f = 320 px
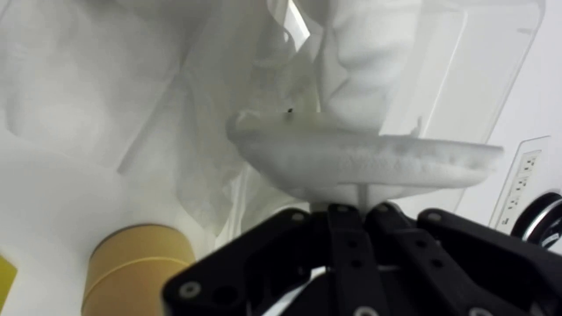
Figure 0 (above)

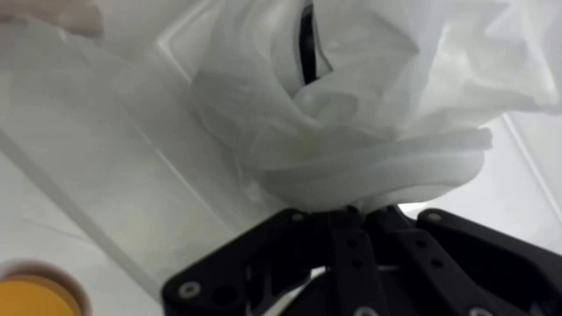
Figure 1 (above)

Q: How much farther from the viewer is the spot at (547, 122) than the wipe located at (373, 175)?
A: 3.4 inches.
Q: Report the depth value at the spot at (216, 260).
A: 3.8 inches.
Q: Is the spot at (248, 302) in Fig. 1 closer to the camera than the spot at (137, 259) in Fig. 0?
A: Yes.
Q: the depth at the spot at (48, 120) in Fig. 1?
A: 7.9 inches.
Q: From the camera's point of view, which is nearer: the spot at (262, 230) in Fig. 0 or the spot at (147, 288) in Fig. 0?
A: The spot at (262, 230) in Fig. 0.
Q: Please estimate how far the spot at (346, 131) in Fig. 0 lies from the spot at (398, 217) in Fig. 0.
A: 1.5 inches.
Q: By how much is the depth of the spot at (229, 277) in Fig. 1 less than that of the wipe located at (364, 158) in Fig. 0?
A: 1.2 inches.
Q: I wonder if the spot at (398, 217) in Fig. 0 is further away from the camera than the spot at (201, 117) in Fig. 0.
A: No.
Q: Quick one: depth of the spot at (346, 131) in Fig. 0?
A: 5.1 inches.
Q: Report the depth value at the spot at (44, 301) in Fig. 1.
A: 9.0 inches.
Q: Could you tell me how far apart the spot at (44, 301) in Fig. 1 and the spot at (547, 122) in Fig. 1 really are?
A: 14.3 inches.
